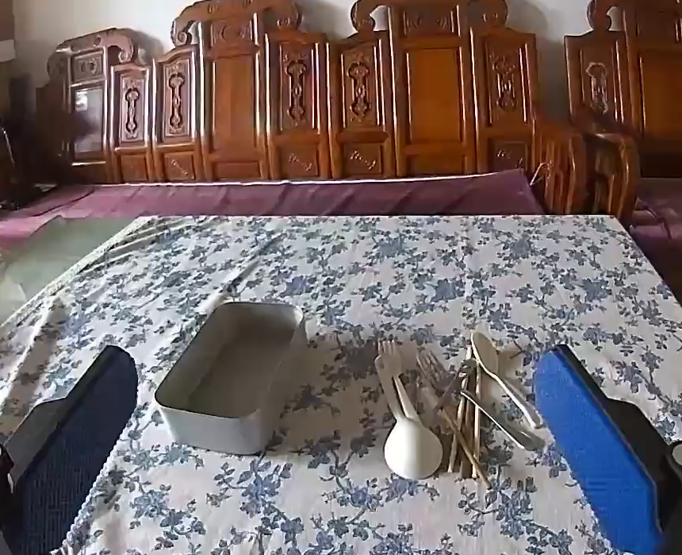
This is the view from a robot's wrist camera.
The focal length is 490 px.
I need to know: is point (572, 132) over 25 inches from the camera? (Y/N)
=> Y
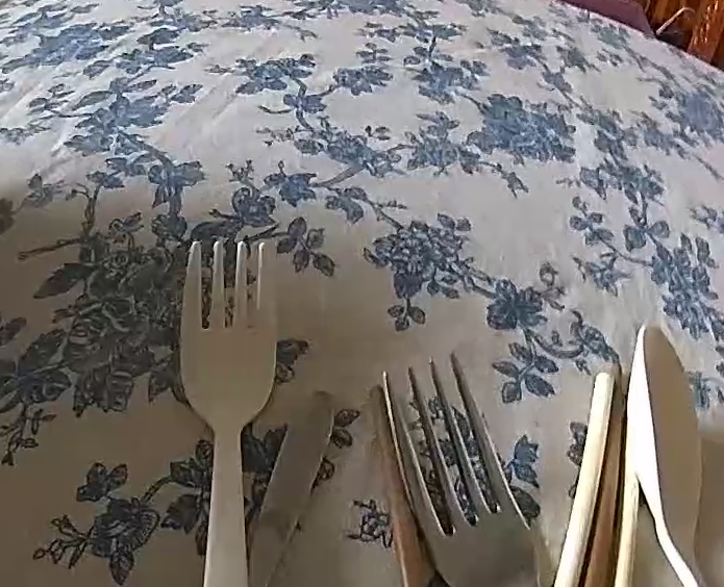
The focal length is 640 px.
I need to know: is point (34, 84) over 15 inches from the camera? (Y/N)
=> N
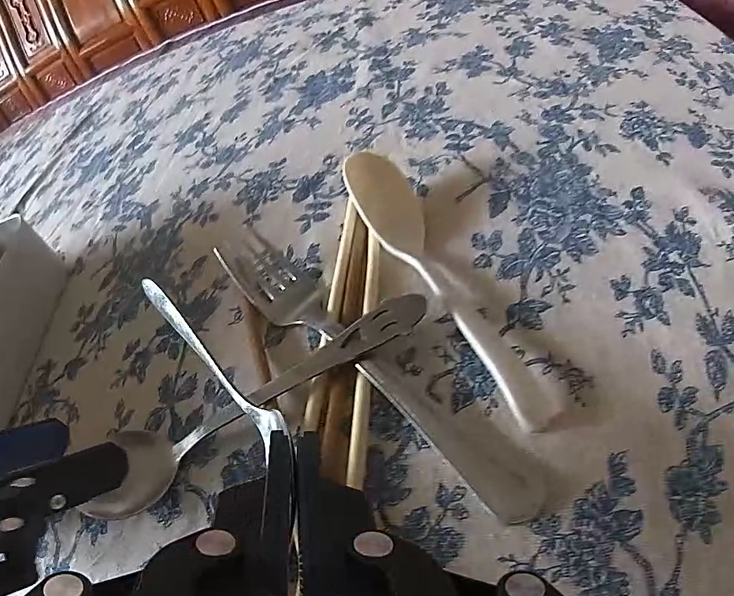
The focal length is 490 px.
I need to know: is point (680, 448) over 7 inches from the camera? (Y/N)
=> N
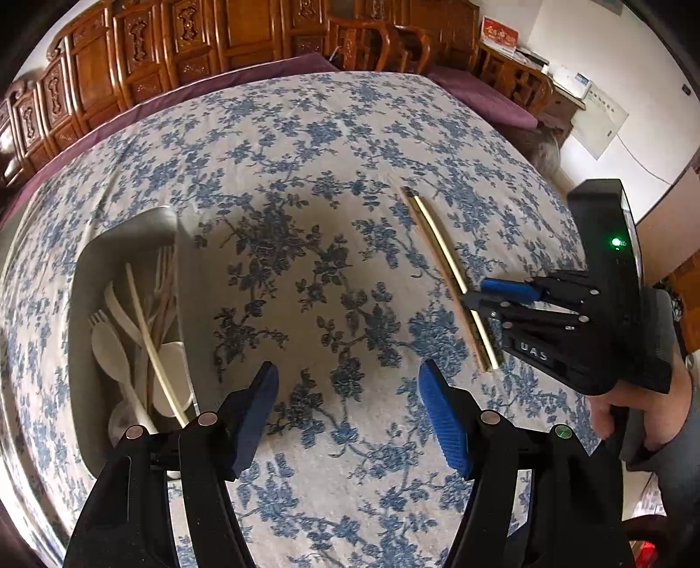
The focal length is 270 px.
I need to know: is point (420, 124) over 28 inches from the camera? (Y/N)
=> N
